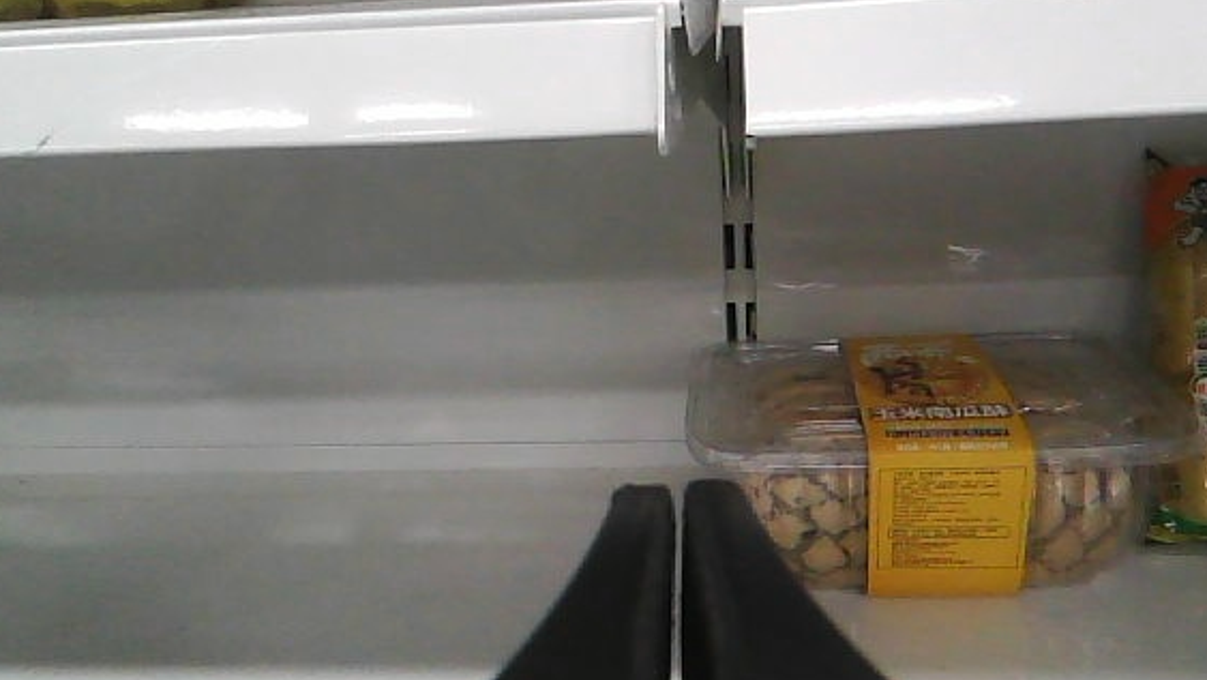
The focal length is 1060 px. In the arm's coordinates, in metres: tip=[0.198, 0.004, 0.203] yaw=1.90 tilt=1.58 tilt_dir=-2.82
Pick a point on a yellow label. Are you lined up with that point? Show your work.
Yellow label: pixel (929, 462)
Going straight down, the gripper lands: below the picture
Offset right in the picture ≈ 0.115 m
Offset up in the picture ≈ 0.319 m
Picture right, in the arm's axes = (cos(yaw), sin(yaw)) = (cos(1.90), sin(1.90)) = (-0.323, 0.946)
Picture up, in the arm's axes = (-sin(yaw), cos(yaw)) = (-0.946, -0.323)
Move = offset right × picture right + offset up × picture up = 0.115 × (-0.323, 0.946) + 0.319 × (-0.946, -0.323) = (-0.339, 0.006) m
New position = tip + move = (0.198, 0.004) + (-0.339, 0.006) = (-0.141, 0.010) m
Length of the move = √((-0.339)² + 0.006²) = 0.339 m
Lined up (within 0.02 m)? 0.339 ≥ 0.02, so no
